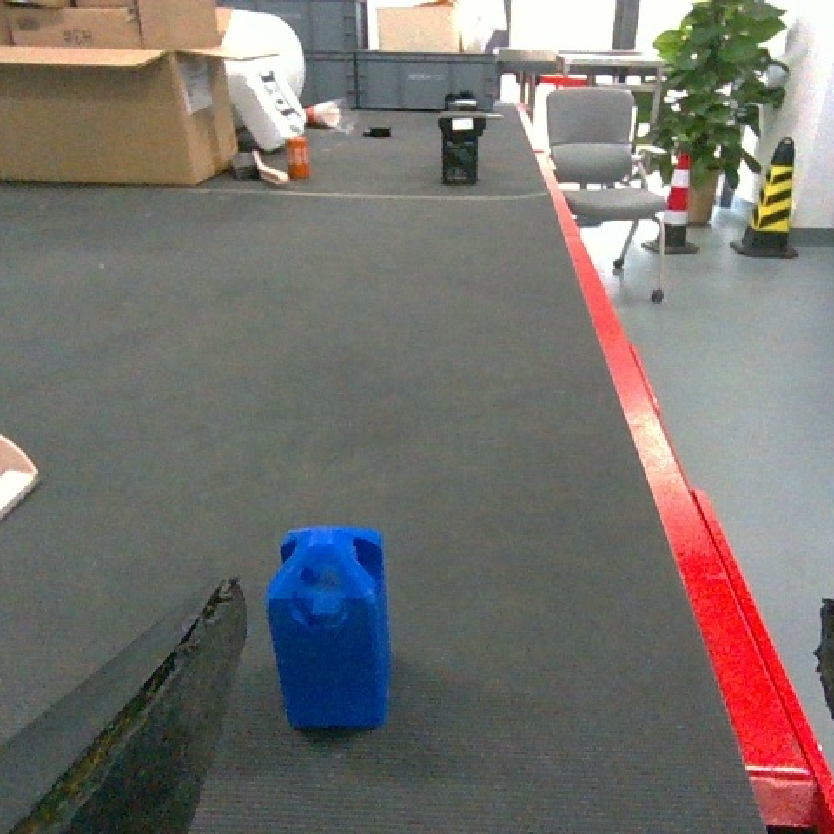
Prompt: distance gripper fingertips→the red edge strip near <796, 791>?
A) 0.284 meters
B) 0.996 meters
C) 0.532 meters
D) 1.866 meters
Response: A) 0.284 meters

